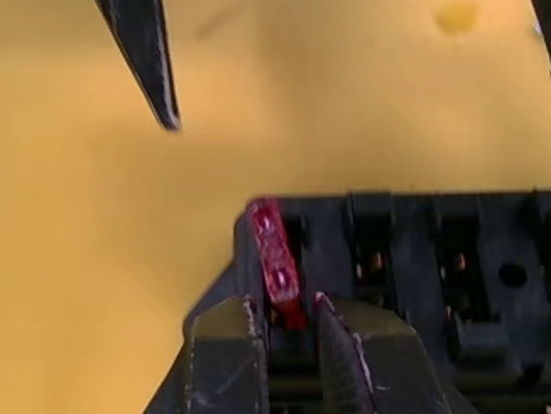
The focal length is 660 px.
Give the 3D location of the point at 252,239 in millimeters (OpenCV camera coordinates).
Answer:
(-4, 6, 116)

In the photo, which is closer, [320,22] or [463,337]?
[463,337]

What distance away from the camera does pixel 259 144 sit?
0.513ft

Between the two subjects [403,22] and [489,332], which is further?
[403,22]

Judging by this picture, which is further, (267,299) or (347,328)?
(267,299)

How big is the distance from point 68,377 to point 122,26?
6.5 centimetres

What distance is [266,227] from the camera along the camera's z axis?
0.115 m

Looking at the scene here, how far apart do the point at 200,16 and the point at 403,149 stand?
6.4cm

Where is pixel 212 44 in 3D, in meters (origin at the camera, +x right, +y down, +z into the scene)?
(-0.016, -0.041, 0.172)

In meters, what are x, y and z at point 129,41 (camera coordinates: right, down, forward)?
(-0.024, -0.027, 0.111)

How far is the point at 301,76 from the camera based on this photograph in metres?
0.169

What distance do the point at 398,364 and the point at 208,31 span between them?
0.123 meters

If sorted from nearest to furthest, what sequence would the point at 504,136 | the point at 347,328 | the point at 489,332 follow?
1. the point at 347,328
2. the point at 489,332
3. the point at 504,136

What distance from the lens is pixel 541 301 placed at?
113 millimetres

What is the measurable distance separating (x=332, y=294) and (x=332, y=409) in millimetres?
20

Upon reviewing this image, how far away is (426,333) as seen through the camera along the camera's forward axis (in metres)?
0.108

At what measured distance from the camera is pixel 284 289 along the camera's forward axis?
0.107 meters

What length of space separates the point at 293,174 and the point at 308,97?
2.4 centimetres

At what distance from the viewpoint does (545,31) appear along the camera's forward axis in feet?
0.425

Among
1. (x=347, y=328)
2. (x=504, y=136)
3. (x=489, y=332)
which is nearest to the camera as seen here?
(x=347, y=328)

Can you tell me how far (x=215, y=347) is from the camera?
0.243 ft

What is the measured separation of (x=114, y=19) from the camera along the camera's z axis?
109 mm
